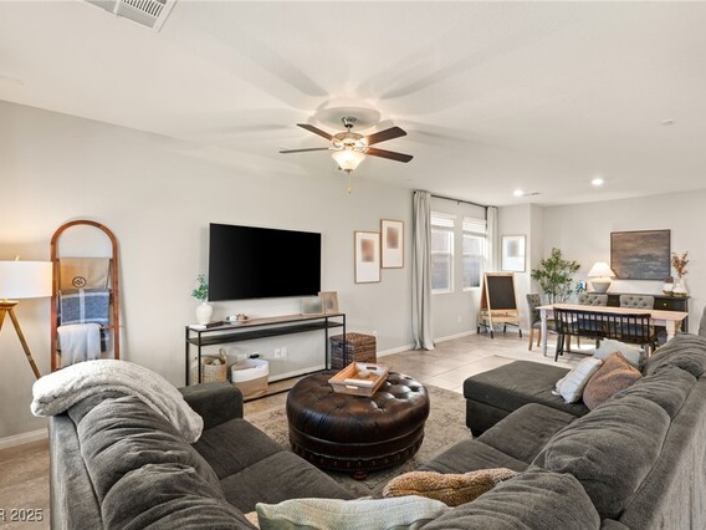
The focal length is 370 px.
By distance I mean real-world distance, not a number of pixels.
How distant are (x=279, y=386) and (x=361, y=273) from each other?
1.92m

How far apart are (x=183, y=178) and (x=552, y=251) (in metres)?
6.90

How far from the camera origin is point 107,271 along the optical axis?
3.33 metres

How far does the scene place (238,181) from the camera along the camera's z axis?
4.16 metres

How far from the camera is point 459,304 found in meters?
7.01

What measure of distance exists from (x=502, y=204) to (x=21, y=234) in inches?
290

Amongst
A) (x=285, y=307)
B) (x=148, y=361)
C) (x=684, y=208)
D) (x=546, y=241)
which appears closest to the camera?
(x=148, y=361)

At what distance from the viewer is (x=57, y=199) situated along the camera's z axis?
3136 millimetres

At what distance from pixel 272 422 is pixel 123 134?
2.93 meters

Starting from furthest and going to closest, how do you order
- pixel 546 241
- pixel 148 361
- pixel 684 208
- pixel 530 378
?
pixel 546 241 → pixel 684 208 → pixel 148 361 → pixel 530 378

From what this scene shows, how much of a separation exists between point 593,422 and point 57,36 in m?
3.16

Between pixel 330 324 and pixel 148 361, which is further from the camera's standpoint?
pixel 330 324

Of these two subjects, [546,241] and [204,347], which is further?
[546,241]

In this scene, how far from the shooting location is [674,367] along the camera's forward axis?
1.92 meters

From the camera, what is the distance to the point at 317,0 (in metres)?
1.73

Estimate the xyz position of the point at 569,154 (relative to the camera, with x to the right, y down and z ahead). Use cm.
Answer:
(243, -123, 397)

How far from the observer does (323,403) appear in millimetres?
2420

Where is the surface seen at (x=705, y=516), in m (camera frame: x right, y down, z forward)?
(1.67, 1.19, 1.64)

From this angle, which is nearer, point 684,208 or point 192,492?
point 192,492

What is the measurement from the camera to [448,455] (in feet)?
5.83

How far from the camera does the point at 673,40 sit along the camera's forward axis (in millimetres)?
1923

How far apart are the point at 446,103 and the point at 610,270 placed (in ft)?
17.3

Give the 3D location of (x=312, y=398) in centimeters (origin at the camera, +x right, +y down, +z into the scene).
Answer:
(-27, 91, 251)
